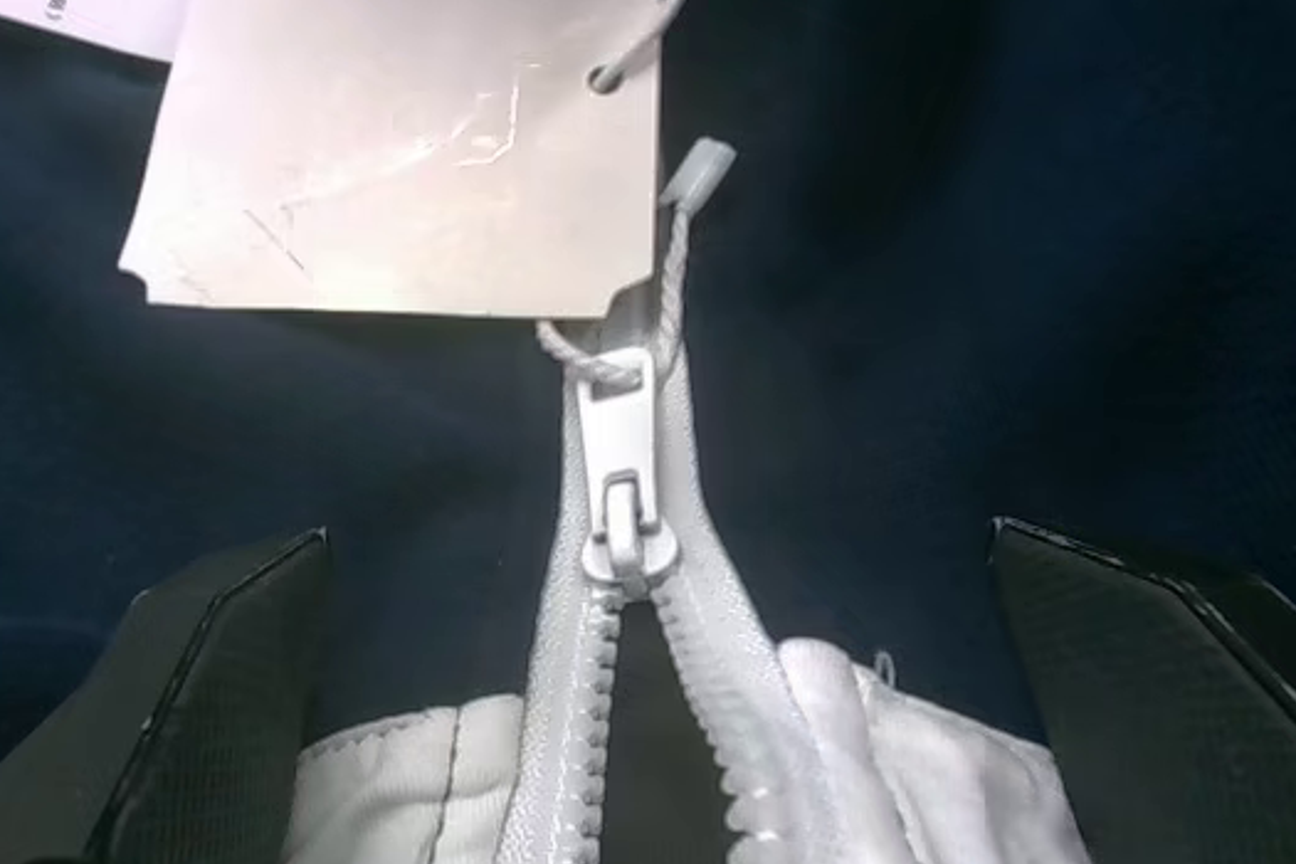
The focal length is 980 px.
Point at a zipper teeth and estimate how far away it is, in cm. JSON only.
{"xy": [739, 734], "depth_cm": 9.0}
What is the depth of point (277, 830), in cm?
8.5
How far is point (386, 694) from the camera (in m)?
0.102
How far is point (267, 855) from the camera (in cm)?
8.2
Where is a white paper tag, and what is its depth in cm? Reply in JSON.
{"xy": [388, 139], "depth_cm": 12.7}
